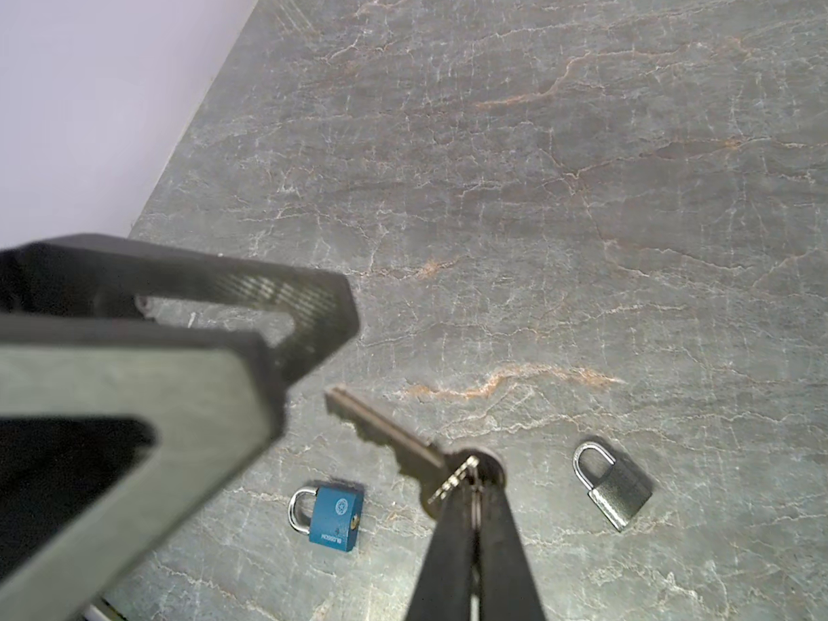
**Question:** What should the robot do to move the blue padlock at (336, 515) to where the grey padlock at (621, 493) is? Give the distances along the camera's left/right, up/down and forward/back.
**Answer:** 201 mm right, 41 mm up, 50 mm back

**Question:** In terms of width, is the grey padlock at (621, 493) larger than 10 mm?
**Answer:** yes

